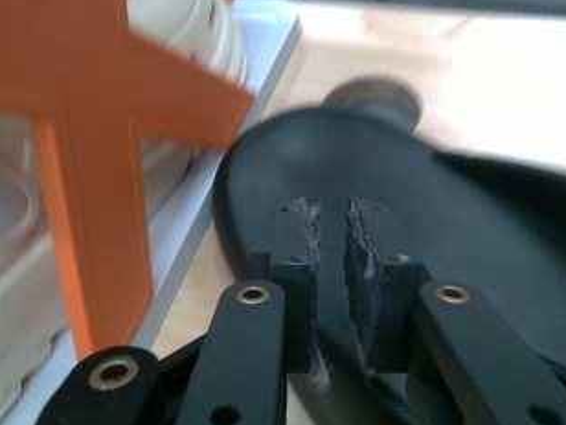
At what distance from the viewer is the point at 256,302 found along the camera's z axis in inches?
2.73

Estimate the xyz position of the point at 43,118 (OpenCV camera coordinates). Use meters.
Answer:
(-0.057, -0.022, 0.096)

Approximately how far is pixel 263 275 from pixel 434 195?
0.090m

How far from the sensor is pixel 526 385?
50mm

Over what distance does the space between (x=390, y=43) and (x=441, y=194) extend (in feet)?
0.375

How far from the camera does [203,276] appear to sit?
0.546 feet

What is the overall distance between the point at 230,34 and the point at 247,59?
2.3cm

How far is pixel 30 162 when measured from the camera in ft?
0.404

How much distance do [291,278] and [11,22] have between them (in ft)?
0.262

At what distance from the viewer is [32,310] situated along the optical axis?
13.5 cm

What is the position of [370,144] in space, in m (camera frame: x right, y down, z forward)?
(0.037, -0.029, 0.168)

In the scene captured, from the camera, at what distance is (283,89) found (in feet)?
0.712

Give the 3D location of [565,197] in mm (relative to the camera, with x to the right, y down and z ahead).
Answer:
(93, -5, 128)

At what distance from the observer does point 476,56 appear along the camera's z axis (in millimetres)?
202

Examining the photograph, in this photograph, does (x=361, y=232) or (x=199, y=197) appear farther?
(x=199, y=197)

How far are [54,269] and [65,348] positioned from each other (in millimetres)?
33

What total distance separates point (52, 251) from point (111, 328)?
0.033 meters

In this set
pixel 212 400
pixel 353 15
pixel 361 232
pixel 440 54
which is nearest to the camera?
pixel 212 400

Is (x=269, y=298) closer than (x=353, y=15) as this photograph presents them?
Yes

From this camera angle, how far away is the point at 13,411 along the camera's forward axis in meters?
0.140

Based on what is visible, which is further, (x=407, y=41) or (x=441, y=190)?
(x=407, y=41)

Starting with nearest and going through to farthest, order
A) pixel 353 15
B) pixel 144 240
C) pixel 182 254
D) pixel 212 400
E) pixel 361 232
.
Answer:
pixel 212 400 < pixel 361 232 < pixel 144 240 < pixel 182 254 < pixel 353 15

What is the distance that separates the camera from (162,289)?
156mm
